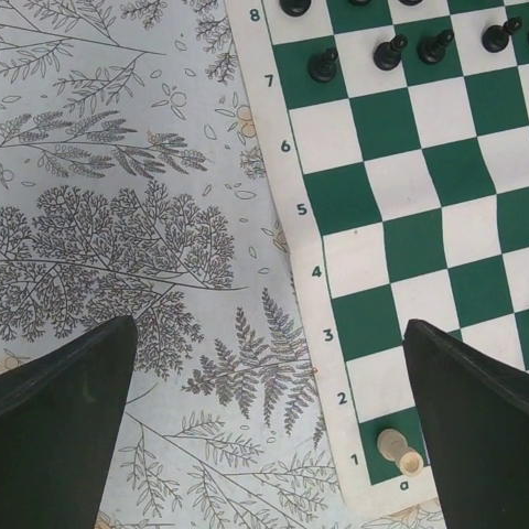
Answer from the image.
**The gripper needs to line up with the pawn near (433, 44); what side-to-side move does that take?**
right: 9.1 cm

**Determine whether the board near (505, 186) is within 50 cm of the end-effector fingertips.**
yes

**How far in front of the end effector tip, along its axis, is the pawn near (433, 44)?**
19.2 cm

